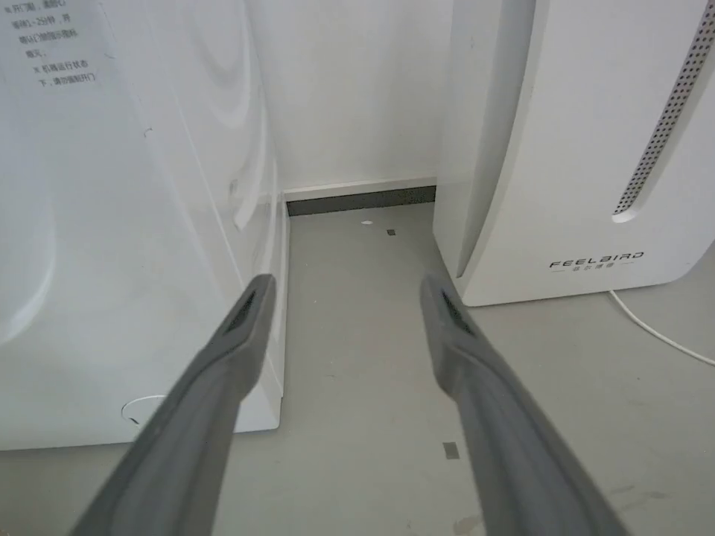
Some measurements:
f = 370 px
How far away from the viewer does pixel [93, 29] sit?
I'd say 165mm.
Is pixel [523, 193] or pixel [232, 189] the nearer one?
Looks like pixel [232, 189].
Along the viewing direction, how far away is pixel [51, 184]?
I'd estimate 213mm.
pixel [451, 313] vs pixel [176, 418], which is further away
Pixel [451, 313] is further.
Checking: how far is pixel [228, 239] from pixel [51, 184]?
It's about 141mm.
